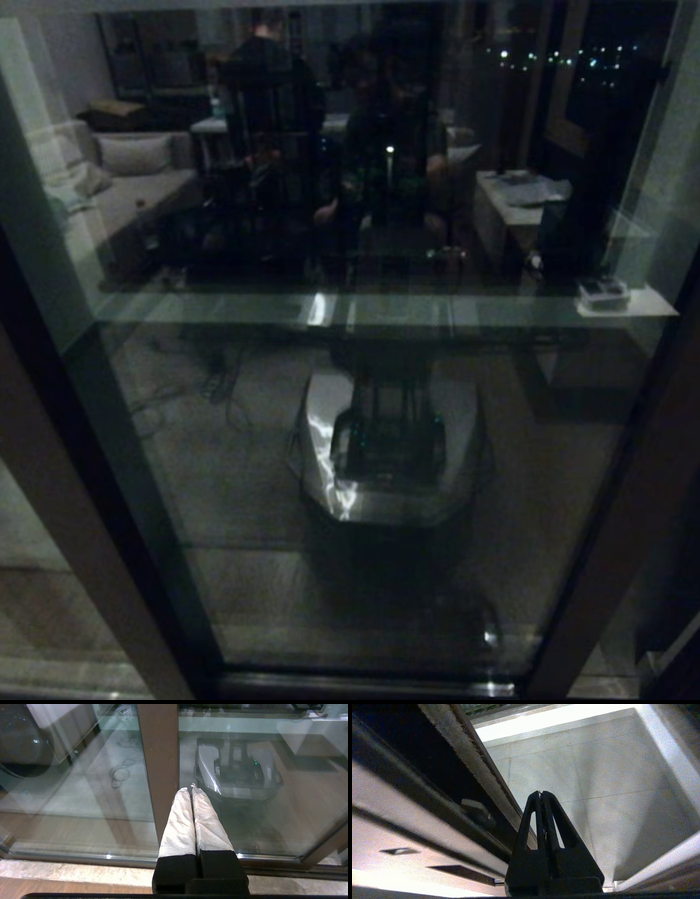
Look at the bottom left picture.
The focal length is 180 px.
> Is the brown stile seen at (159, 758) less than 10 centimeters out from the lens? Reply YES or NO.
NO
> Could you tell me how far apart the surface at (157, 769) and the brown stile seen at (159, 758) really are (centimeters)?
2 centimeters
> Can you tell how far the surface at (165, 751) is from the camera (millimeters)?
230 millimeters
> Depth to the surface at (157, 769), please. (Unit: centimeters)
26 centimeters
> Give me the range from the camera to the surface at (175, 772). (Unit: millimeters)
259 millimeters
